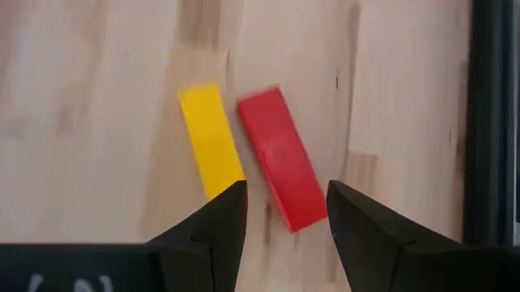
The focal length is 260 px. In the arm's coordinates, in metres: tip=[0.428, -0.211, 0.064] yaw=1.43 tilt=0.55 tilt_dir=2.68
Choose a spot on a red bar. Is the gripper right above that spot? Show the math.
Red bar: at (283, 168)
Where the gripper would land: (259, 191)
Offset right in the picture ~ 0.012 m
Offset up in the picture ~ 0.015 m
Picture right, in the arm's axes = (cos(yaw), sin(yaw)) = (cos(1.43), sin(1.43)) = (0.140, 0.990)
Picture up, in the arm's axes = (-sin(yaw), cos(yaw)) = (-0.990, 0.140)
Move = offset right * picture right + offset up * picture up = 0.012 * (0.140, 0.990) + 0.015 * (-0.990, 0.140) = (-0.013, 0.014) m
New position = tip + move = (0.428, -0.211) + (-0.013, 0.014) = (0.415, -0.197) m
Distance to move = sqrt((-0.013)**2 + 0.014**2) = 0.019 m
Lined up (within 0.02 m)? 0.019 < 0.02, so yes
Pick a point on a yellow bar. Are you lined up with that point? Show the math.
Yellow bar: at (211, 139)
Where the gripper would land: (259, 191)
Offset right in the picture ~ -0.032 m
Offset up in the picture ~ 0.031 m
Picture right, in the arm's axes = (cos(yaw), sin(yaw)) = (cos(1.43), sin(1.43)) = (0.140, 0.990)
Picture up, in the arm's axes = (-sin(yaw), cos(yaw)) = (-0.990, 0.140)
Move = offset right * picture right + offset up * picture up = -0.032 * (0.140, 0.990) + 0.031 * (-0.990, 0.140) = (-0.035, -0.027) m
New position = tip + move = (0.428, -0.211) + (-0.035, -0.027) = (0.393, -0.238) m
Distance to move = sqrt((-0.035)**2 + (-0.027)**2) = 0.044 m
Lined up (within 0.02 m)? 0.044 >= 0.02, so no
